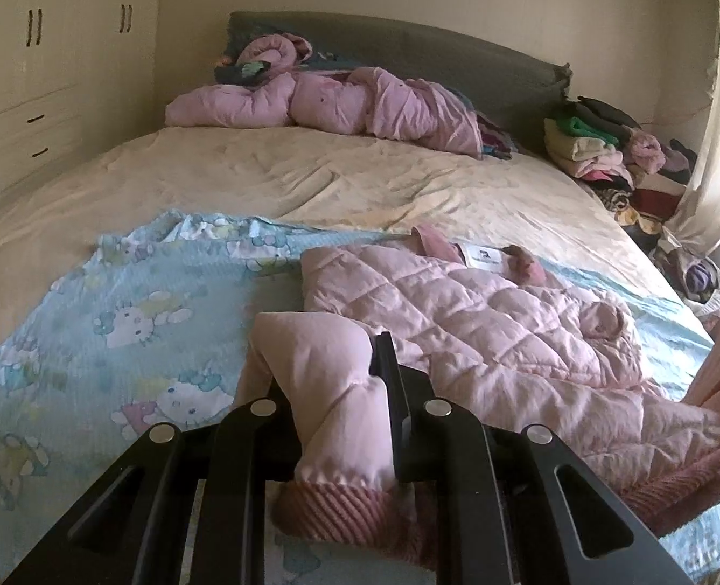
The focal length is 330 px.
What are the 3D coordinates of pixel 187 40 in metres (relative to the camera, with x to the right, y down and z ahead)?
(-1.227, -1.762, 1.601)

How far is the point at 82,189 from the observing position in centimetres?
59.9

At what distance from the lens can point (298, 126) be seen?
3.994 feet

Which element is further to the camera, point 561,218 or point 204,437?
point 561,218

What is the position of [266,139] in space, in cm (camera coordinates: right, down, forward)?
(-32.8, -53.3, 104.0)

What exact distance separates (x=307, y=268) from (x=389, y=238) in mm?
181

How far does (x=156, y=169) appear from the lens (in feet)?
2.401

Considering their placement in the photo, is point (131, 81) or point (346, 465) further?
point (131, 81)

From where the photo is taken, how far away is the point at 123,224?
516mm

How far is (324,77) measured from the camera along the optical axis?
1156 mm

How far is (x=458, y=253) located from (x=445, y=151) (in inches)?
34.04

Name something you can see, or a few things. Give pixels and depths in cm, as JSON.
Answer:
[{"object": "ribbed rose cuff", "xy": [333, 509], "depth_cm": 6.0}, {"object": "cream-sheeted bed", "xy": [322, 175], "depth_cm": 79.1}, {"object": "pale pink quilted jacket", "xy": [484, 321], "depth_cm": 31.6}, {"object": "light blue cartoon-print blanket", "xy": [134, 310], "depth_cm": 34.6}]

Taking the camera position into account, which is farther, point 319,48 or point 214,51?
point 214,51

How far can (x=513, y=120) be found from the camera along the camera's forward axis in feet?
5.197

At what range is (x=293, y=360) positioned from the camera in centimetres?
8.8

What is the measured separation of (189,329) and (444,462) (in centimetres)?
35.1

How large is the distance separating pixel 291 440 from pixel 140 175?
0.902 m

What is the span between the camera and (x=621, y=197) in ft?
3.967
